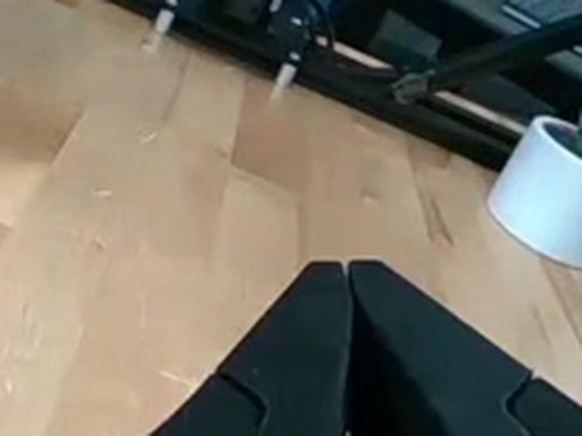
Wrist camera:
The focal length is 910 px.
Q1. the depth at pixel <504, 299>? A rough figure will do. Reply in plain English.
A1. I'd say 0.57 meters.

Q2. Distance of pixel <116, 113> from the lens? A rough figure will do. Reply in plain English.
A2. Maybe 0.55 meters.

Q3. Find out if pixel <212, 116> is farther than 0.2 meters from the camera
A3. Yep.

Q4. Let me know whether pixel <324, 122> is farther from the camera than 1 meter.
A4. Nope.

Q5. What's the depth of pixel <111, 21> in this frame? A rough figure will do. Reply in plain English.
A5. Approximately 0.68 meters.

